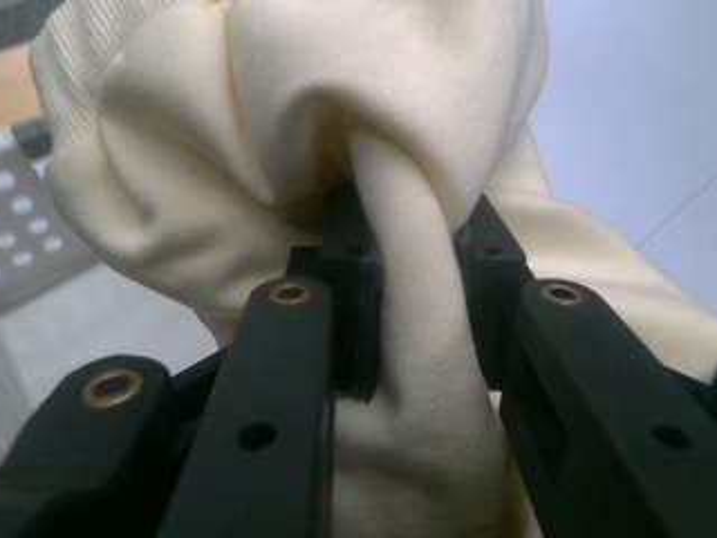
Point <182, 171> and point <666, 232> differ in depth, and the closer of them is point <182, 171>.
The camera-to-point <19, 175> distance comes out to 8.2 in.
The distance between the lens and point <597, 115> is 14.8 in.
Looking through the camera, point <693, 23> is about 18.0 in away.
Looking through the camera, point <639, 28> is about 17.4 in away.
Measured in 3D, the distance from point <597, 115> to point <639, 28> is 5.6 in.
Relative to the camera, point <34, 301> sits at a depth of 10.0 in.
